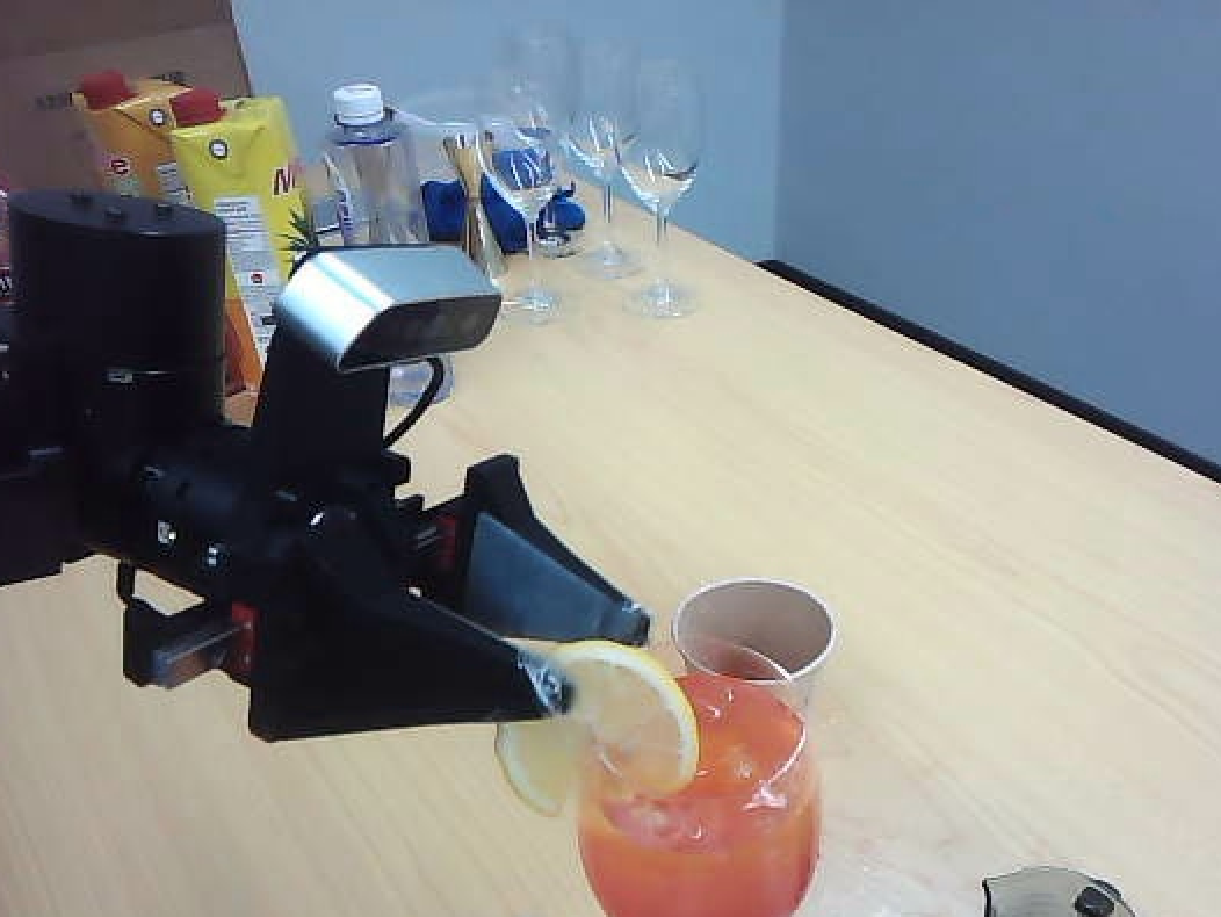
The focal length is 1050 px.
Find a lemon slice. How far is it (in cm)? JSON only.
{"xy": [627, 709], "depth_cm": 29.6}
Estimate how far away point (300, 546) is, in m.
0.29
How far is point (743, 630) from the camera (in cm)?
52.8
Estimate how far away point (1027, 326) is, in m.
2.26
